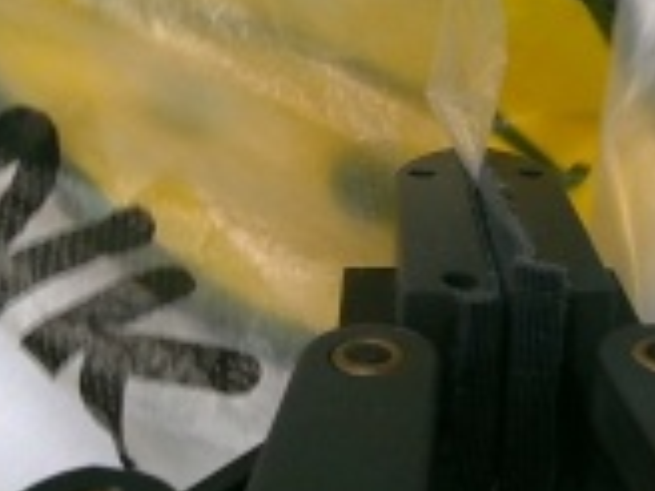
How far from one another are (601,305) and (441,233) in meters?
0.02

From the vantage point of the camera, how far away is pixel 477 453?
0.08 meters

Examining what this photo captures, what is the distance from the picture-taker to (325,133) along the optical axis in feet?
0.41

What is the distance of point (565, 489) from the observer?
8.1 cm

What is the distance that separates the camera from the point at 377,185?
0.401 ft

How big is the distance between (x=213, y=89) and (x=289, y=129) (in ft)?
0.04

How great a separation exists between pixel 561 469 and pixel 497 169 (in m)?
0.04

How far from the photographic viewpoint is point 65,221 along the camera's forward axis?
0.395 ft

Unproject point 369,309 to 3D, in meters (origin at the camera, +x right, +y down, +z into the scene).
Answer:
(0.004, 0.006, 0.088)

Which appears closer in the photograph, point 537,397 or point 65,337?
point 537,397

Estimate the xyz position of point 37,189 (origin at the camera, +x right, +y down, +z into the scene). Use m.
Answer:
(-0.040, -0.008, 0.123)

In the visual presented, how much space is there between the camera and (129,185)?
0.404 feet

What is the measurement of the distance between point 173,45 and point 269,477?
88 millimetres

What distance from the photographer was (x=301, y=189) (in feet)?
0.40

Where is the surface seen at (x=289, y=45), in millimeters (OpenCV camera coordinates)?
(-6, -30, 131)

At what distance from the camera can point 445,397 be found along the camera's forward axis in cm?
7.9

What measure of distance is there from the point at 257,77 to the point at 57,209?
0.03 meters

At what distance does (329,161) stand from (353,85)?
1.3 cm

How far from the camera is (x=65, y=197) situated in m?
0.12
